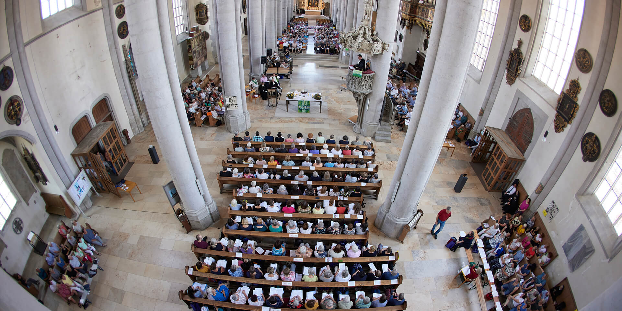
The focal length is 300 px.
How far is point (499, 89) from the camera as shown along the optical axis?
12875 millimetres

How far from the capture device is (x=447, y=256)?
8.95 meters

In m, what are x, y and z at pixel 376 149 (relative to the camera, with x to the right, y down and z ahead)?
(2.91, -0.27, 13.57)

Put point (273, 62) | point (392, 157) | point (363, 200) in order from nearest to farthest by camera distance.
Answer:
point (363, 200) → point (392, 157) → point (273, 62)

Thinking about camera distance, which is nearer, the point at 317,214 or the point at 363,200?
the point at 317,214

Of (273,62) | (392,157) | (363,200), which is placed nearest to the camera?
(363,200)

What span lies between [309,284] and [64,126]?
9037mm

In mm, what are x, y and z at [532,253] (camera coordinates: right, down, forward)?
(6232, 2749, 8562)

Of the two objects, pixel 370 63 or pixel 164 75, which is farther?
pixel 370 63

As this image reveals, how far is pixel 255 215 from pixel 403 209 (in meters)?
4.34

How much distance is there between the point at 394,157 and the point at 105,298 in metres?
10.8

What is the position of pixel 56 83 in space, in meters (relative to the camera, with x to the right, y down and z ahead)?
(-7.78, -2.19, 9.30)

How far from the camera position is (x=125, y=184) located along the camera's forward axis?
33.9ft

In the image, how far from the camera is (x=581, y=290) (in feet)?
23.3

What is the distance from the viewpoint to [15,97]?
7.79m

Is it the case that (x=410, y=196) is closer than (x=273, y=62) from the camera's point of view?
Yes

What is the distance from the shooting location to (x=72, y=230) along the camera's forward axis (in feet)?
28.2

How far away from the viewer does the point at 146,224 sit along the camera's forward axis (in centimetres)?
954

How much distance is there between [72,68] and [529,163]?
15735 millimetres

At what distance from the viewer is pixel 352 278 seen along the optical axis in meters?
7.51

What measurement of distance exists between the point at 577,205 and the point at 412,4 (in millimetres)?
16732

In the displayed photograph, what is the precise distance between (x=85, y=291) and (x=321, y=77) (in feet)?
58.6

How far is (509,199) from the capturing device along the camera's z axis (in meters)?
10.6
